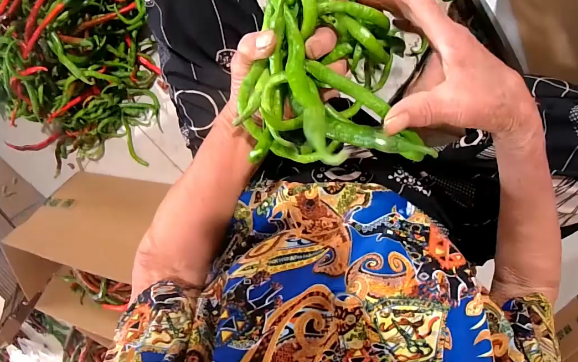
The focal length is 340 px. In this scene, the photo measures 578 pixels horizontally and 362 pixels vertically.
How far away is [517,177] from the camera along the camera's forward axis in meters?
0.24

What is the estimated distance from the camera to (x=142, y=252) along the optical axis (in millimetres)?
345

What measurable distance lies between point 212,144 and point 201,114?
71mm

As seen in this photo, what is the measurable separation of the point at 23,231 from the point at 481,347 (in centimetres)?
84.3

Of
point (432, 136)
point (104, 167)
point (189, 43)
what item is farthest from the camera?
point (104, 167)

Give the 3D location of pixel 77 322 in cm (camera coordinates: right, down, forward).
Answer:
(-50.5, 34.7, 65.3)

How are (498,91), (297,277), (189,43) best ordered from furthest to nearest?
(189,43), (297,277), (498,91)

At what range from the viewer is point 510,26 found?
43.5 centimetres

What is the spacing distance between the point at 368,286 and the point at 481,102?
150 millimetres

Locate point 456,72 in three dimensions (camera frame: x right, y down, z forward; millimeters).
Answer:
(114, -73, 202)

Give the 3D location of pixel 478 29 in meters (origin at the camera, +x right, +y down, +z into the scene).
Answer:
(0.366, -0.284, 0.528)

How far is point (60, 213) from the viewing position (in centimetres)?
63.8

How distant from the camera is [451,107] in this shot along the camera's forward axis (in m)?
0.20

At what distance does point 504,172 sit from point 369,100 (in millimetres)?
146

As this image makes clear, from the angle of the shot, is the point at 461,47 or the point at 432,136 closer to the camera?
the point at 461,47

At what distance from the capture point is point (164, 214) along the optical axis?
0.34 metres

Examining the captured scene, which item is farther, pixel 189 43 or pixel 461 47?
pixel 189 43

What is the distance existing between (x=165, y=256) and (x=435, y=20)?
12.96 inches

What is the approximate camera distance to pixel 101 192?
683 mm

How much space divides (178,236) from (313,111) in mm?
217

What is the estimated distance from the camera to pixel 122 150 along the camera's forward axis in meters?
0.74

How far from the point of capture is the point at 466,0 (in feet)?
1.58
